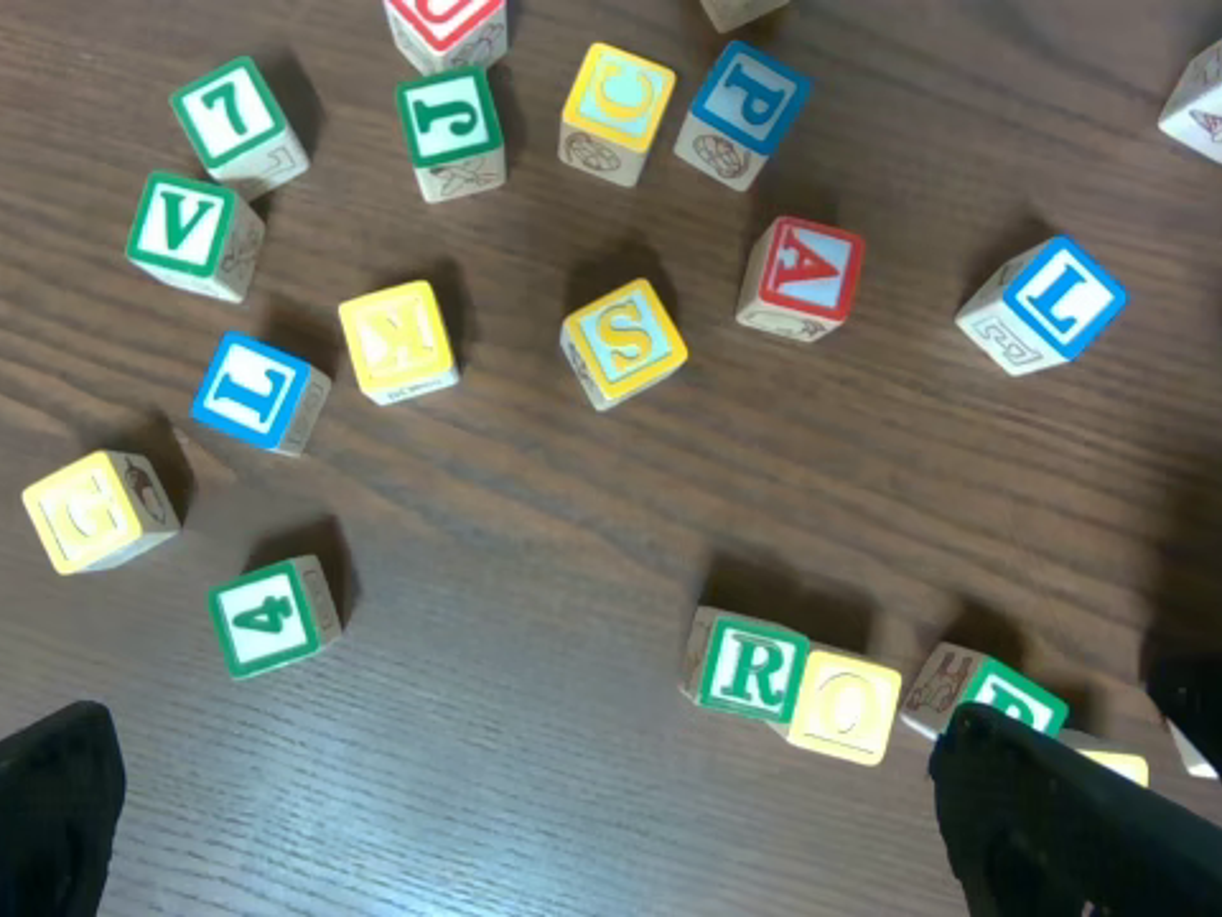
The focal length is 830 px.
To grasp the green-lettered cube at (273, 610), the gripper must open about 3.6cm.
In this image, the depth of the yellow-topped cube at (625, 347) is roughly 25.9cm.
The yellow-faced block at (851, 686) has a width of 2.8cm.
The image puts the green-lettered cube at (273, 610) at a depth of 25.4cm.
